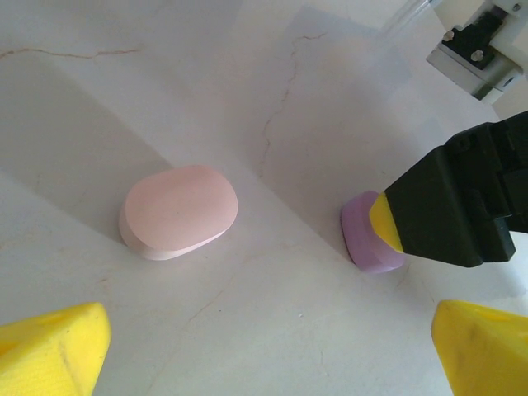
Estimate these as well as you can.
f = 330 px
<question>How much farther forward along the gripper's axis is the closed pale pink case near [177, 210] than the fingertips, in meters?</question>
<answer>0.066 m</answer>
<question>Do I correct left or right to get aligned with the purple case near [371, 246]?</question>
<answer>Right</answer>
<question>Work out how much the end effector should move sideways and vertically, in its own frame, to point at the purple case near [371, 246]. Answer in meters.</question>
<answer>0.070 m right / 0.053 m down</answer>
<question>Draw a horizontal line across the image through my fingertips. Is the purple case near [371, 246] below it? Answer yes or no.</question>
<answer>No</answer>
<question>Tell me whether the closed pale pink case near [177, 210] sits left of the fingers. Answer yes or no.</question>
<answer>Yes</answer>
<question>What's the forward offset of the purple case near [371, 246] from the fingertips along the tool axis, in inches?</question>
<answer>4.6 in</answer>
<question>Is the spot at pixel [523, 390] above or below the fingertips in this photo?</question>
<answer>Below</answer>
